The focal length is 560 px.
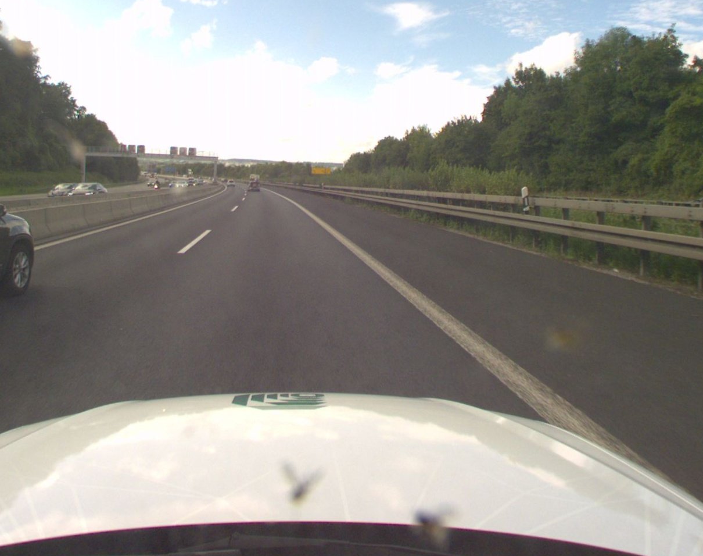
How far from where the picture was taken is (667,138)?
40.8m

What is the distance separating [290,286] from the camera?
27.1 ft

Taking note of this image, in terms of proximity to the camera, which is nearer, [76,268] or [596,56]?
[76,268]

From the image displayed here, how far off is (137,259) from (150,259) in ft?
0.85

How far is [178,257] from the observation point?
11.3 meters

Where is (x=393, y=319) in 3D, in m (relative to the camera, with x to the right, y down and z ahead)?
(0.40, 0.42, 6.45)

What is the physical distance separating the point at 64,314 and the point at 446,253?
7842 millimetres

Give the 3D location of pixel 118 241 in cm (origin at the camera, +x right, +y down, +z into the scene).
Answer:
(-629, -93, 1443)

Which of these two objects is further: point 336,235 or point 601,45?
point 601,45

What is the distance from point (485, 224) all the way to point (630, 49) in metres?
39.5

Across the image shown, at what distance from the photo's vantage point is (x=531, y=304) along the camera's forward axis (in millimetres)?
7377

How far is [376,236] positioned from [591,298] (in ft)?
25.8

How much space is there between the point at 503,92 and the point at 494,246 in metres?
73.5

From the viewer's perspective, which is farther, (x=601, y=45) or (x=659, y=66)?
(x=601, y=45)

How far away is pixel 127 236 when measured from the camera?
15615 mm

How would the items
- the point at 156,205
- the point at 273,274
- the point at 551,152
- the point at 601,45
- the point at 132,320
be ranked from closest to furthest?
1. the point at 132,320
2. the point at 273,274
3. the point at 156,205
4. the point at 601,45
5. the point at 551,152

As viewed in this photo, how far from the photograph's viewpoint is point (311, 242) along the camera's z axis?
14.2 meters

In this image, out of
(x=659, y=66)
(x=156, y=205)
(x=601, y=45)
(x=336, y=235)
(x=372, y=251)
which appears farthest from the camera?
(x=601, y=45)

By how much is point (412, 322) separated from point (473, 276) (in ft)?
10.6

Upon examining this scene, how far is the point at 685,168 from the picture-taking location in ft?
128

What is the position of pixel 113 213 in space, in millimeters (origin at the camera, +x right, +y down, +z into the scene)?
(-10149, -2625, 22569)

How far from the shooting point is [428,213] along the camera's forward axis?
2300 centimetres

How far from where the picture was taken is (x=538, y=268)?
33.5 ft
